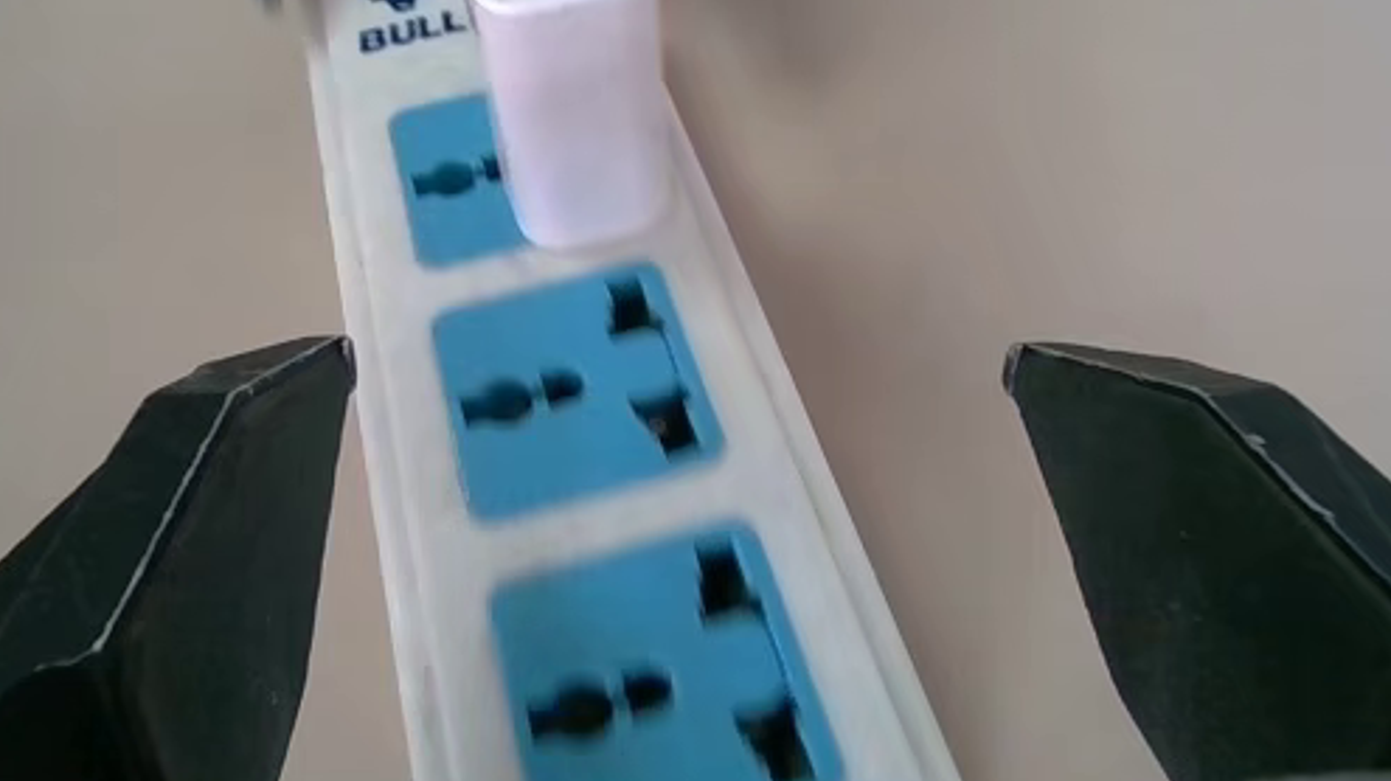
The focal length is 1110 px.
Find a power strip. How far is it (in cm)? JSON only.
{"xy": [526, 498], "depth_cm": 13.8}
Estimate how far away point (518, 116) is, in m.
0.142
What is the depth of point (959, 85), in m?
0.230
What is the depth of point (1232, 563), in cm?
7.2
